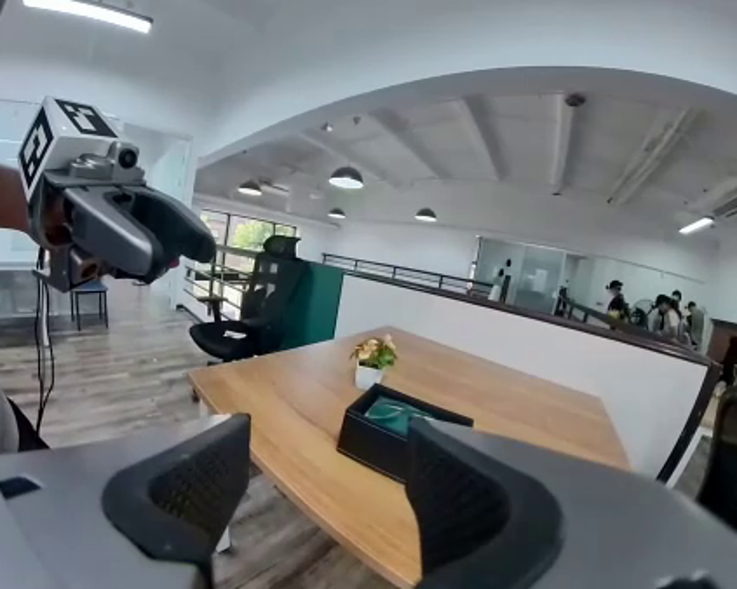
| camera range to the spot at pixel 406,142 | 4.28 m |
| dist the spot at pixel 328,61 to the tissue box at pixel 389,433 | 2.41 m |
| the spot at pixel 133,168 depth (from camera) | 0.17 m |
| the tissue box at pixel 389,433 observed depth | 0.39 m |
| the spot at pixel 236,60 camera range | 2.21 m |
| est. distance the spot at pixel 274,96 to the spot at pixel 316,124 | 0.59 m |
